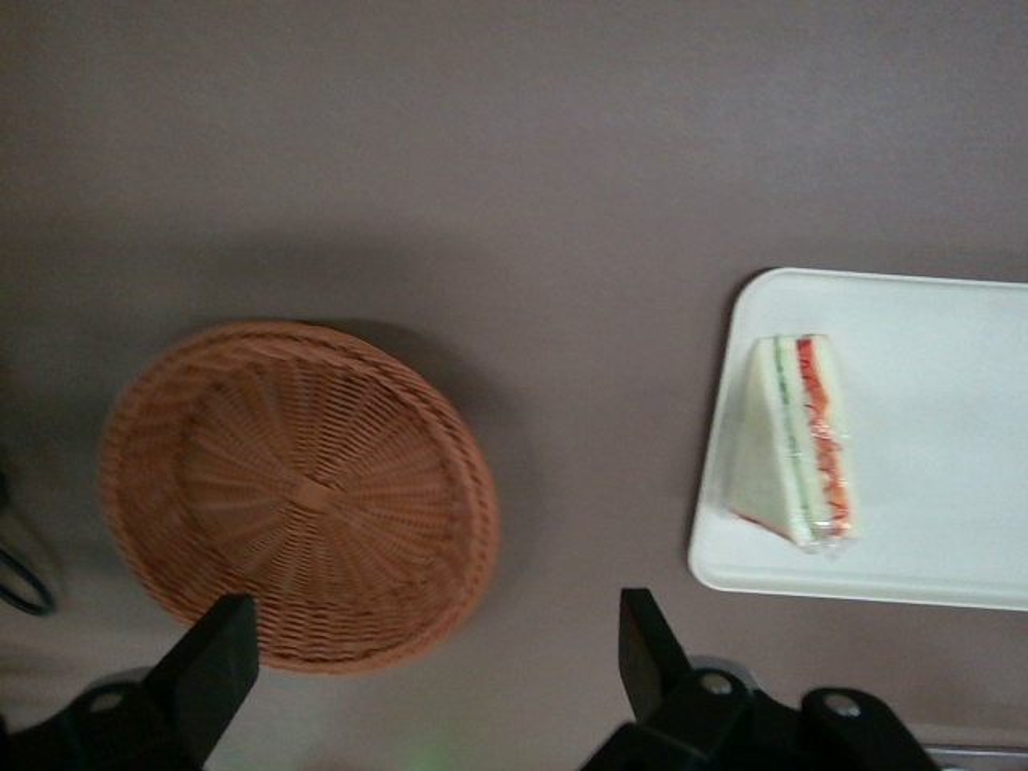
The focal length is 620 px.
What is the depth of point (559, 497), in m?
0.500
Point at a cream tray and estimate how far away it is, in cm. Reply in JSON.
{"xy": [946, 452], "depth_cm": 47.3}
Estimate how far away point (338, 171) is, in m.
0.419
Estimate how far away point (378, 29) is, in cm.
38.9
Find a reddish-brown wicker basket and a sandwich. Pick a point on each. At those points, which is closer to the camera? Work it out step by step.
Reddish-brown wicker basket: pixel (297, 490), depth ≈ 48.9 cm
Sandwich: pixel (795, 437), depth ≈ 40.8 cm
Comparison: 40.8 < 48.9
Closer: sandwich
